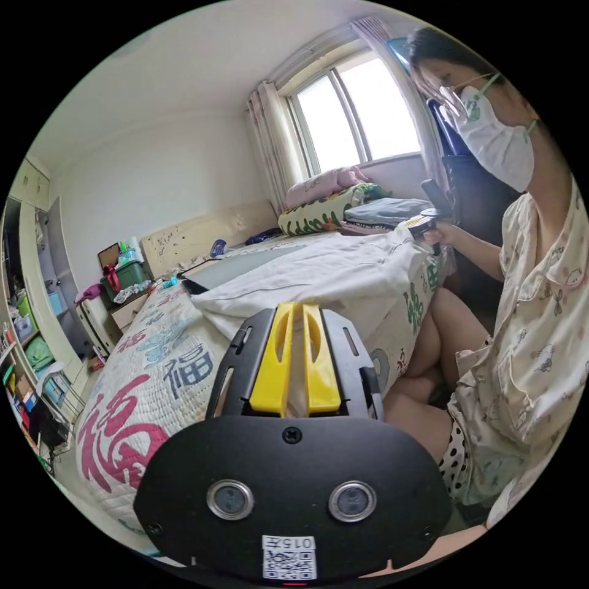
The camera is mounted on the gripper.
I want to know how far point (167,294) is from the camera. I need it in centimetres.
138.9
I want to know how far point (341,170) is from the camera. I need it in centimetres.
172.0
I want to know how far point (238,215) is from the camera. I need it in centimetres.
364.3
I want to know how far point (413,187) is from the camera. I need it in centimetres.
170.3
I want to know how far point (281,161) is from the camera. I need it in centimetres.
290.6
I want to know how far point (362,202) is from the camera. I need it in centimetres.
162.3
